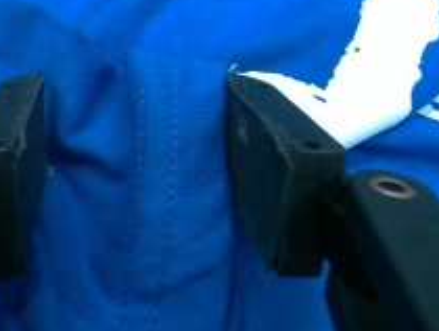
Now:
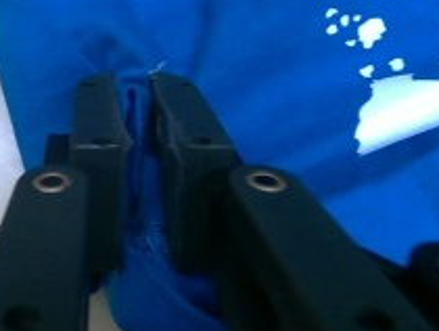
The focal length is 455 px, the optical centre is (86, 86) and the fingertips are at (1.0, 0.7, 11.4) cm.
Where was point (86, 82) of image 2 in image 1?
[7, 84]
